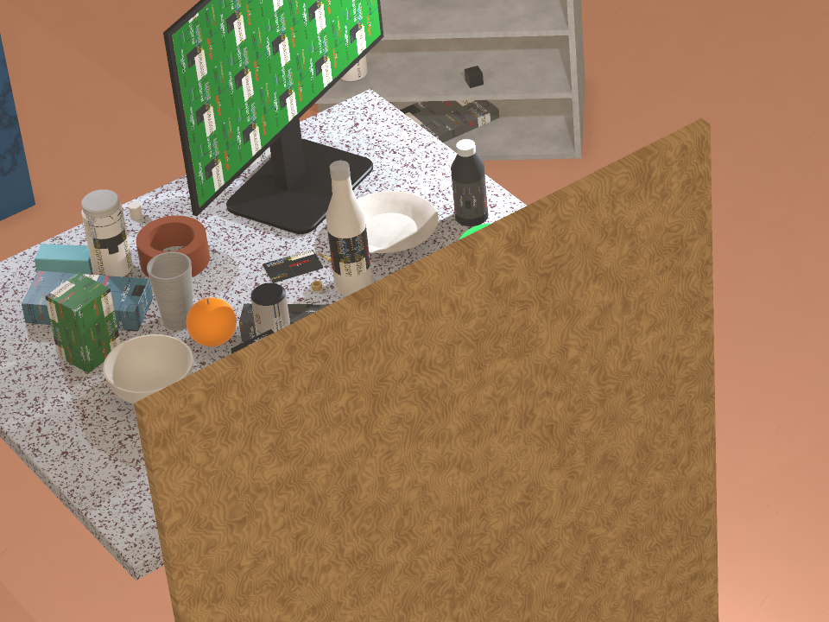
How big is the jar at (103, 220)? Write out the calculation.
Real size ≈ 14.1 cm
Endpoints: (98, 190), (114, 275)
Size in pixels = √((114 - 98)² + (275 - 190)²) = 86 px
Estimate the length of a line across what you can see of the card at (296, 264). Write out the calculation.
Real size ≈ 8.6 cm
Endpoints: (267, 273), (318, 258)
Size in pixels = √((318 - 267)² + (273 - 258)²) = 53 px
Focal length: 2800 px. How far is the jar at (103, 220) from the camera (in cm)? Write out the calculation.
Distance = focal length · real size / size in pixels = 2800 · 14.1 / 86 = 459.1 cm
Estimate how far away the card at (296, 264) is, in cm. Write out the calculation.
Distance = focal length · real size / size in pixels = 2800 · 8.6 / 53 = 454.3 cm
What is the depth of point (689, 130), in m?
3.983
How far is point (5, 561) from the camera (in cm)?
523.2
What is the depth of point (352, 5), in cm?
459.3
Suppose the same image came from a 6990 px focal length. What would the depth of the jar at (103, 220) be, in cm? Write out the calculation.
Distance = focal length · real size / size in pixels = 6990 · 14.1 / 86 = 1146.0 cm
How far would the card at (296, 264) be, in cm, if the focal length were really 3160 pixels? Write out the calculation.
Distance = focal length · real size / size in pixels = 3160 · 8.6 / 53 = 512.8 cm
